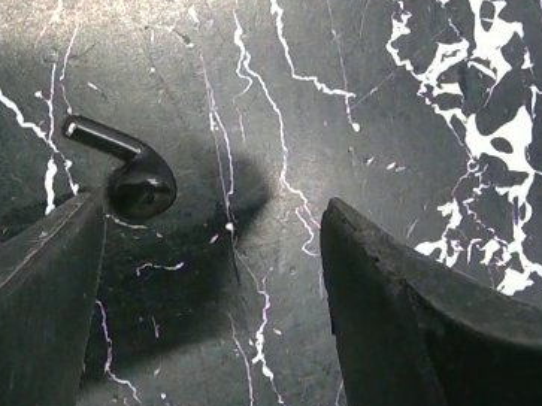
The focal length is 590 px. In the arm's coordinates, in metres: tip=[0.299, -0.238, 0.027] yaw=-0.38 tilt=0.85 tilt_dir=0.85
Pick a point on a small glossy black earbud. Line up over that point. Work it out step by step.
Small glossy black earbud: at (142, 187)
Going straight down, the gripper lands at: (195, 198)
Offset right in the image ≈ -0.016 m
Offset up in the image ≈ 0.005 m
Image right, in the arm's axes = (cos(yaw), sin(yaw)) = (cos(-0.38), sin(-0.38)) = (0.929, -0.371)
Image up, in the arm's axes = (-sin(yaw), cos(yaw)) = (0.371, 0.929)
Move = offset right × image right + offset up × image up = -0.016 × (0.929, -0.371) + 0.005 × (0.371, 0.929) = (-0.013, 0.011) m
New position = tip + move = (0.299, -0.238) + (-0.013, 0.011) = (0.286, -0.227) m
Distance to move = √((-0.013)² + 0.011²) = 0.017 m
Lined up before the move (within 0.02 m)? 0.017 < 0.02, so yes
